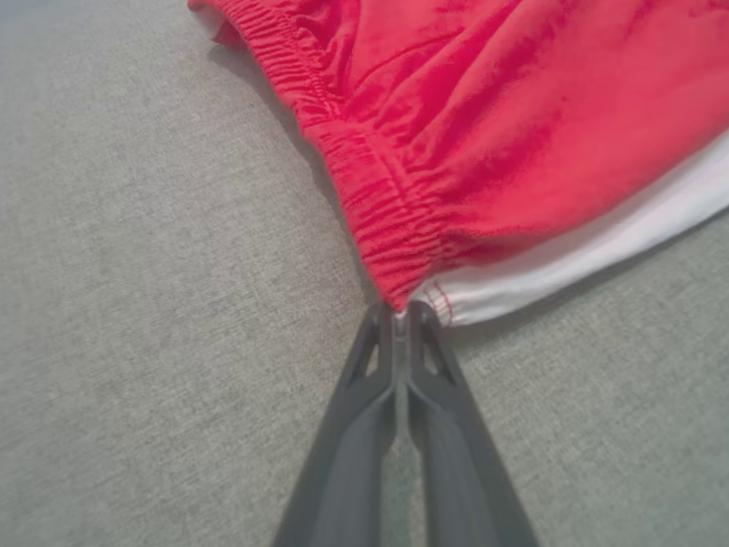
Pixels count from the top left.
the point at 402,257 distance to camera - 11.3 cm
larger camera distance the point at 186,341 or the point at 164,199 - the point at 164,199
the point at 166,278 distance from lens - 14.3 cm
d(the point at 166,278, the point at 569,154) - 12.8 cm
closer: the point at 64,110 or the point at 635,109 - the point at 635,109
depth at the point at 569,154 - 13.9 cm
